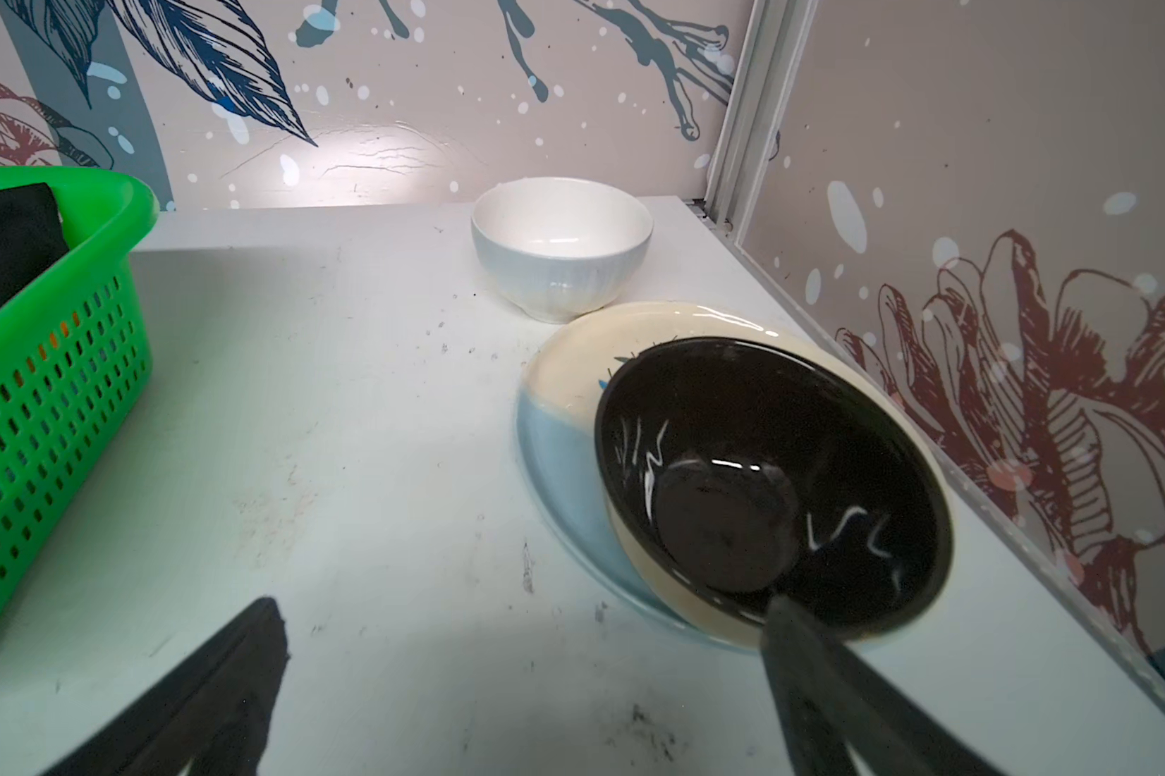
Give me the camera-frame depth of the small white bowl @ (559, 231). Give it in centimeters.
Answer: 37.5 centimeters
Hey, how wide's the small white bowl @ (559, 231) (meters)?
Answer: 0.104 meters
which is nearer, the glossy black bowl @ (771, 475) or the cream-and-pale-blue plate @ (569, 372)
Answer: the glossy black bowl
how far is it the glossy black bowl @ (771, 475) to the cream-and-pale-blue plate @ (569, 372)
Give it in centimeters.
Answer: 11.7 centimeters
